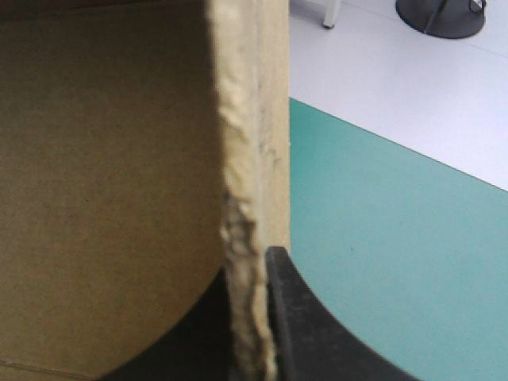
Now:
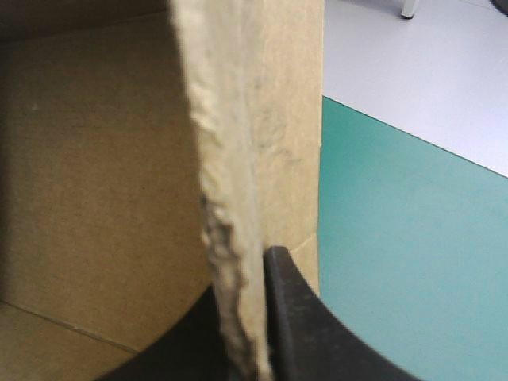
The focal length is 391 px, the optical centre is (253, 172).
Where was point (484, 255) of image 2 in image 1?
[334, 171]
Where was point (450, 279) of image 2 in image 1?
[311, 186]
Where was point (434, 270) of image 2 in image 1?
[302, 181]
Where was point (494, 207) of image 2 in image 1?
[344, 142]
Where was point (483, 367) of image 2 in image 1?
[327, 234]
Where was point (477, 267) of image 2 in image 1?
[329, 178]
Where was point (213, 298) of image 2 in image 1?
on the gripper
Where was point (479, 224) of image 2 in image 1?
[334, 153]
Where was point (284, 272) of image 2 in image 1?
on the gripper
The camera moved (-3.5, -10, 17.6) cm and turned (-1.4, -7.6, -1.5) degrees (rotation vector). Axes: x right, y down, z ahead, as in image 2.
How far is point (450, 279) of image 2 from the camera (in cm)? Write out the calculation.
Same point in image 1: (311, 186)
Lens distortion: small
Corrected for the turn = (311, 186) rotated by (1.4, 7.6, 1.5) degrees = (365, 179)
Shift in y = 179 - 279 = -100 px
Pixels from centre = 179 - 172 = 7 px
Depth = (focal length * move down - pixels from centre * move ahead) / shift = (391 * (-10) - 7 * 17.6) / (-100) = (-3910 - 123.2) / (-100) = -4033.2 / (-100) = 40.3 cm
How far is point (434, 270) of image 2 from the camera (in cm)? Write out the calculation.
Same point in image 1: (302, 181)
Lens distortion: small
Corrected for the turn = (302, 181) rotated by (1.4, 7.6, 1.5) degrees = (356, 174)
Shift in y = 174 - 270 = -96 px
Pixels from centre = 174 - 172 = 2 px
Depth = (focal length * move down - pixels from centre * move ahead) / shift = (391 * (-10) - 2 * 17.6) / (-96) = (-3910 - 35.2) / (-96) = -3945.2 / (-96) = 41.1 cm
